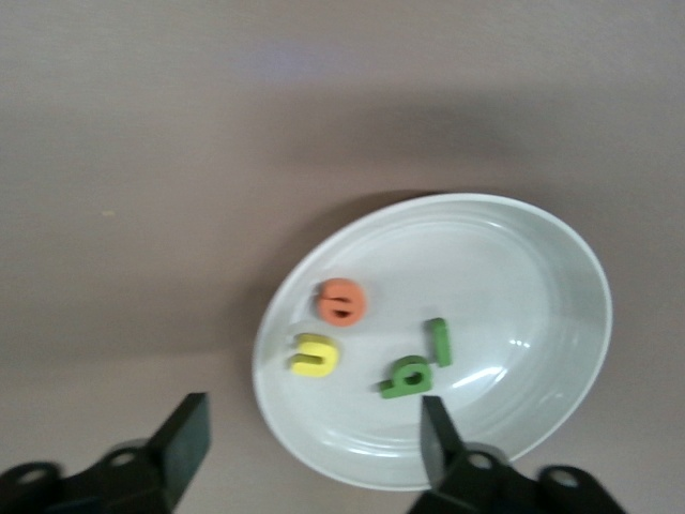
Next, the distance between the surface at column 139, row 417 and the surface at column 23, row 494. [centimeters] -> 17.0 centimetres.
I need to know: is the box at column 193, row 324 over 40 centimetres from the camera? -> Not found.
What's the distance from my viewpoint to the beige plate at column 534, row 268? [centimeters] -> 23.0 centimetres.
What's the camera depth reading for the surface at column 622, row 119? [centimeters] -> 20.9 centimetres.
